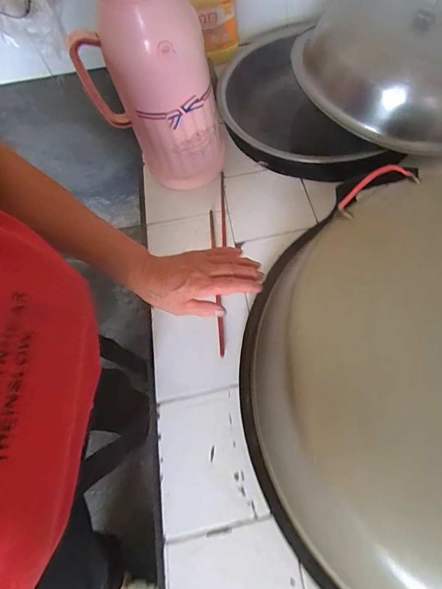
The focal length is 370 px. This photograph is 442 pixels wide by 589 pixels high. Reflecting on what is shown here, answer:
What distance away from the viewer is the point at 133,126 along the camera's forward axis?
1.961 feet

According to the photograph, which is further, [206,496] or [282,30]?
[282,30]

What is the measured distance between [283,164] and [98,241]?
410 mm

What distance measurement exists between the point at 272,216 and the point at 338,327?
249 millimetres

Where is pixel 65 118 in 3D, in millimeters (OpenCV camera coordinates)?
(-424, -493, 998)

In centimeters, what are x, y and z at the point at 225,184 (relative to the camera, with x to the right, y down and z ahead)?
(1.2, -22.1, 70.3)

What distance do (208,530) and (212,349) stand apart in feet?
0.685

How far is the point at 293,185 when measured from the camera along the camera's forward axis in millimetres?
678

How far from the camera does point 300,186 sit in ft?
2.210

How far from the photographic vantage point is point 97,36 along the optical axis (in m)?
0.461

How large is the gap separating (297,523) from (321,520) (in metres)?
0.028

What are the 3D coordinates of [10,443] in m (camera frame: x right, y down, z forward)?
(-0.120, 0.081, 0.252)

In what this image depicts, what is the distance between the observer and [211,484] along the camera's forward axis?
522mm

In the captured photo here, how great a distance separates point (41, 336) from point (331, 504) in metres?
0.385

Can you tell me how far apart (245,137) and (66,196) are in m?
0.375

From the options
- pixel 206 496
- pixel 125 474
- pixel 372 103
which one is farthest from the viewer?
pixel 125 474

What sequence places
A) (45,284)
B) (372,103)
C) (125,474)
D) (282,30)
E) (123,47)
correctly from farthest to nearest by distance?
(125,474)
(282,30)
(372,103)
(123,47)
(45,284)

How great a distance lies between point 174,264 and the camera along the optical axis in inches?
18.44

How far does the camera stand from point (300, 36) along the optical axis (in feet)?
2.475

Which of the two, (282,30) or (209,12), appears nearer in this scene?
(209,12)

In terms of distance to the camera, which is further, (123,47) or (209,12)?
(209,12)

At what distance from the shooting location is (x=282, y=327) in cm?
54.8

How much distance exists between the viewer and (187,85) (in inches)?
19.24
